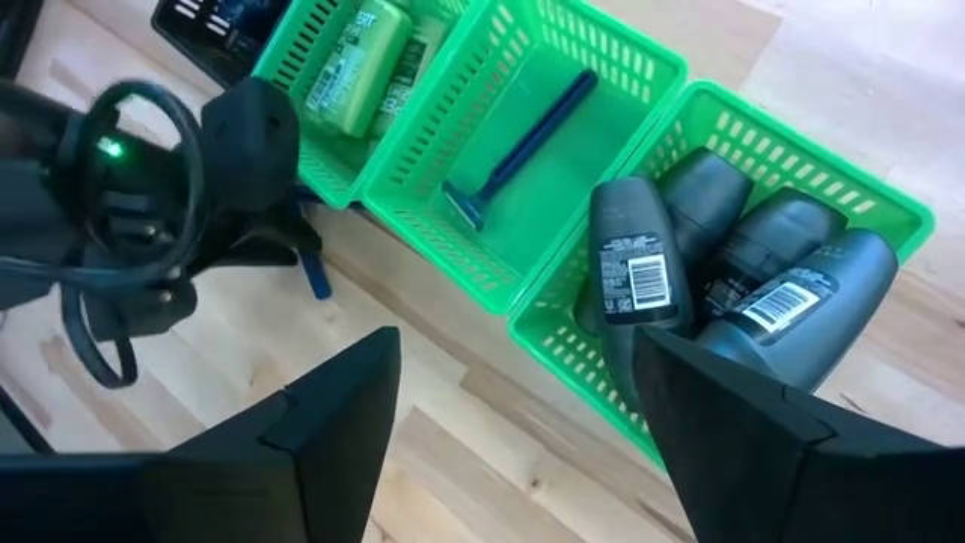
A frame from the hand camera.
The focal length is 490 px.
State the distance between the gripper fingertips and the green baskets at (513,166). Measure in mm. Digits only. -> 210
